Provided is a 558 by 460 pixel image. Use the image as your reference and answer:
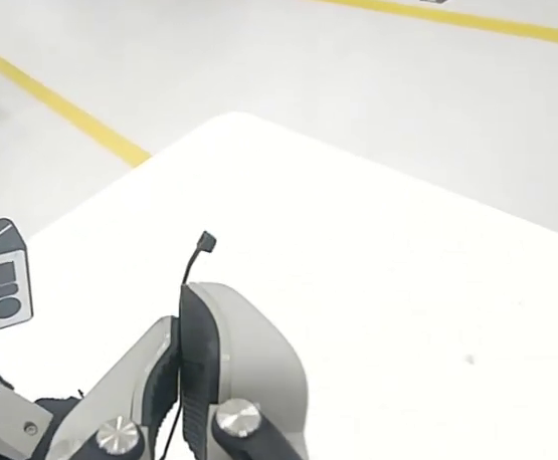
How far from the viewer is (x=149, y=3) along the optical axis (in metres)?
3.298

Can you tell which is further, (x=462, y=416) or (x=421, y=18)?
(x=421, y=18)

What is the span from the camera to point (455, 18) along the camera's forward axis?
2.445 metres

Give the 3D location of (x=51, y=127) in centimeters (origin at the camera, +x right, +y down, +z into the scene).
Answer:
(-120.5, -53.8, 228.4)

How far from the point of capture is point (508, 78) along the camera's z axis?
6.716ft

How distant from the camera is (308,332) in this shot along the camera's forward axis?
1.497ft

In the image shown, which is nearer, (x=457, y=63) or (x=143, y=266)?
(x=143, y=266)

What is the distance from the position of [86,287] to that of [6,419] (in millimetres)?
396

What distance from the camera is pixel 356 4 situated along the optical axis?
2735 millimetres

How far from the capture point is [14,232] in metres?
0.237

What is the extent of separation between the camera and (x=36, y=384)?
421 millimetres

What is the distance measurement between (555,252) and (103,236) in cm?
51.0

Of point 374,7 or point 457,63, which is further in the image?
point 374,7

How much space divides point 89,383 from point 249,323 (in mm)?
394

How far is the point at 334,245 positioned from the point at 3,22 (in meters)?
4.134

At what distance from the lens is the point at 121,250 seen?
22.27 inches

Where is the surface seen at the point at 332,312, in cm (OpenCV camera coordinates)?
(5.0, 8.9, 47.3)
